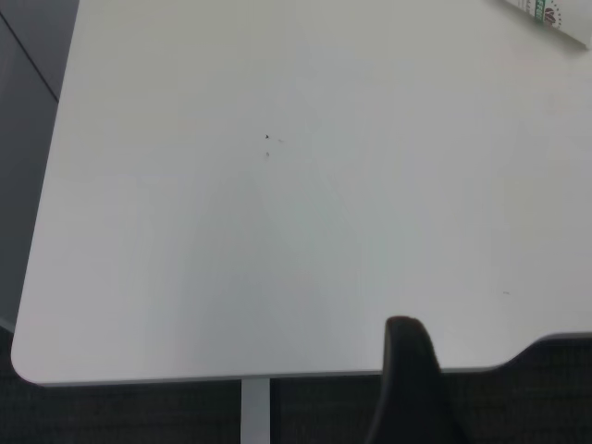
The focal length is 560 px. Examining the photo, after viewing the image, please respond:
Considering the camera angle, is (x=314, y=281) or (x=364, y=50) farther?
(x=364, y=50)

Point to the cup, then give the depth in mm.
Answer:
(550, 17), 620 mm

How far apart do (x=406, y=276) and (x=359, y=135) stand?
0.529 feet

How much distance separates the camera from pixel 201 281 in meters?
0.53

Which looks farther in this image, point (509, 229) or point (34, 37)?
point (34, 37)

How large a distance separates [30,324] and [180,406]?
0.80m

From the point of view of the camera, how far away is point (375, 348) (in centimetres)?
49.7

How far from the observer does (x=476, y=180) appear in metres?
0.56

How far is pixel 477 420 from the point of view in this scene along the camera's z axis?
1.21m

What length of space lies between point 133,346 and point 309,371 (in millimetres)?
159

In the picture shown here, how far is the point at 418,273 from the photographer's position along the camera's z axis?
524 mm

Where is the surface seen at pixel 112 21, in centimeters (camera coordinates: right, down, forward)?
(-22.5, -24.6, 67.9)

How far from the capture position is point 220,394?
1272 mm

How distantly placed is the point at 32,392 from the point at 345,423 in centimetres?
71.3

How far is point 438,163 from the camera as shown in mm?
572

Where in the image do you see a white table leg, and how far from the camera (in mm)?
(255, 413), 1228 mm

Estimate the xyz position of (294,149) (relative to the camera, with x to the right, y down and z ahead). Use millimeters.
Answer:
(-8, -83, 588)

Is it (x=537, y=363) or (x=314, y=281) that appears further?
(x=537, y=363)

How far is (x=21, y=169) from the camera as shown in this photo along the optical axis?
105.3 cm
